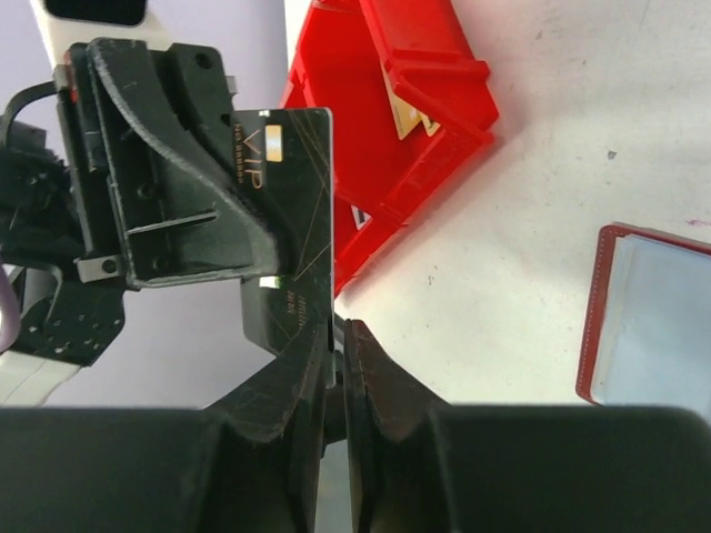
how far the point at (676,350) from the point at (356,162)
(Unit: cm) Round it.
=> Around 26 centimeters
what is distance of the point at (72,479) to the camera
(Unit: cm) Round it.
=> Around 3 centimeters
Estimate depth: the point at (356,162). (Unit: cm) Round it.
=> Around 40 centimeters
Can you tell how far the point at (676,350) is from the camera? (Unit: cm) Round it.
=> Around 23 centimeters
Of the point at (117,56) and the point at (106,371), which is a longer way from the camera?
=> The point at (106,371)
